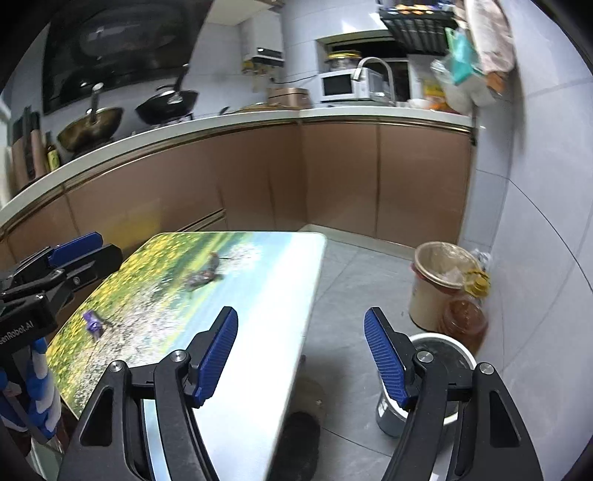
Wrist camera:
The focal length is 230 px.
Q: camera to the spot at pixel 139,288 distance pls
Give it in m.
A: The depth at the spot at pixel 139,288 is 0.431 meters.
Q: Tell me how far into the scene the spot at pixel 415,207 sits, measured from the camera. Give it in m.
A: From the viewpoint of this photo, the spot at pixel 415,207 is 1.011 meters away.
Q: What's the depth of the oil jug at pixel 464,318 in this frame? Give it in m.
A: The depth of the oil jug at pixel 464,318 is 0.539 meters.
Q: Which object, the table at pixel 259,296 or the spot at pixel 182,224, has more distance to the camera?
A: Between the spot at pixel 182,224 and the table at pixel 259,296, the one that lies farther from the camera is the spot at pixel 182,224.
Q: The spot at pixel 182,224 to the oil jug at pixel 464,318, how far? Give it in m.
A: Going straight from the spot at pixel 182,224 to the oil jug at pixel 464,318 covers 1.002 meters.
Q: Give the depth of the beige bucket at pixel 437,281 relative to the camera. Give it in m.
A: In camera coordinates, the beige bucket at pixel 437,281 has a depth of 0.634 meters.
Q: Depth comparison between the spot at pixel 172,310 and the spot at pixel 179,133: which is farther?
A: When the spot at pixel 172,310 and the spot at pixel 179,133 are compared by camera distance, the farther is the spot at pixel 179,133.
